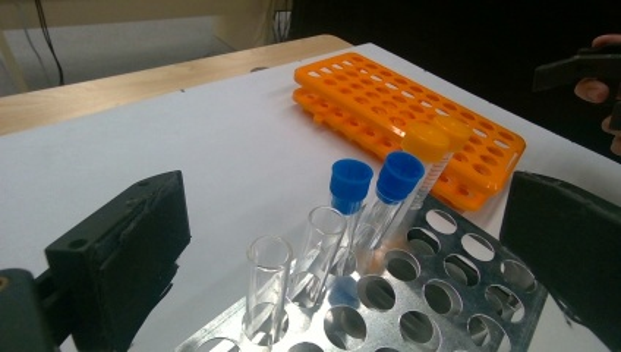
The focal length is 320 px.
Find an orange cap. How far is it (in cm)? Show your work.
Pixel: (425, 143)
Endpoints: (405, 132), (446, 153)
Apparent size = √((446 − 405)² + (153 − 132)²) = 46 px
Actual size ≈ 2.1 cm
Distance from the camera = focal length × actual size / apparent size = 320 × 2.1 / 46 = 14.6 cm
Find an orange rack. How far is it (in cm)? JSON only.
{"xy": [361, 99], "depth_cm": 34.3}
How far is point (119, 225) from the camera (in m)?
0.062
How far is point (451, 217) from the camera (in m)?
0.194
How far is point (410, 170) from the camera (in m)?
0.130
